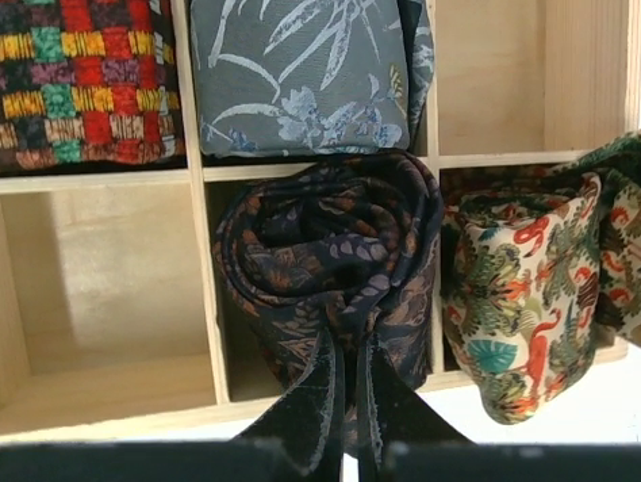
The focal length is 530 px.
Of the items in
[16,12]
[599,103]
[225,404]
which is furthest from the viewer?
[599,103]

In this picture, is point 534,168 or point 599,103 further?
point 599,103

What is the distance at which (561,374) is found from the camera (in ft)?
0.552

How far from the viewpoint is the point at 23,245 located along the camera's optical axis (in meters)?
0.208

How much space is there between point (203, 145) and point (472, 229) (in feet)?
0.268

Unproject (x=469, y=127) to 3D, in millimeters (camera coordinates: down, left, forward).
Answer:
(-50, -67, 233)

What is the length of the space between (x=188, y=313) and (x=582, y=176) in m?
0.158

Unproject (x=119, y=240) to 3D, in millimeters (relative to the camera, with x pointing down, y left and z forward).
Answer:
(0, 79, 214)

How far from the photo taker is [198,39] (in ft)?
0.487

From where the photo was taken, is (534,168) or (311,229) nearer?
(311,229)

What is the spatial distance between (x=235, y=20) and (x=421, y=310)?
91 mm

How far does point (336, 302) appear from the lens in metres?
0.131

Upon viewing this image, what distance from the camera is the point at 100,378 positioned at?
21.3 cm

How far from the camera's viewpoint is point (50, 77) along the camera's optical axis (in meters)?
0.133

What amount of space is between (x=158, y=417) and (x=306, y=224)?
8.2 centimetres

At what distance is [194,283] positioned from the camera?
221 mm

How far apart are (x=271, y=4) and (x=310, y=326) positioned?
3.23 inches

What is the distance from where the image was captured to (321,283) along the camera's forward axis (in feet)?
0.449

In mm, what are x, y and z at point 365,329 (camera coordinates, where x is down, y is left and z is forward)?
(23, -12, 134)

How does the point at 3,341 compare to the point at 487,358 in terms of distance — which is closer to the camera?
the point at 487,358

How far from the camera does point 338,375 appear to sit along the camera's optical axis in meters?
0.107

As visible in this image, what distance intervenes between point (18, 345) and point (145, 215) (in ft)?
0.218

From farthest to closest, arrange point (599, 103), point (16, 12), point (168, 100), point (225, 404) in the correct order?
point (599, 103), point (225, 404), point (168, 100), point (16, 12)
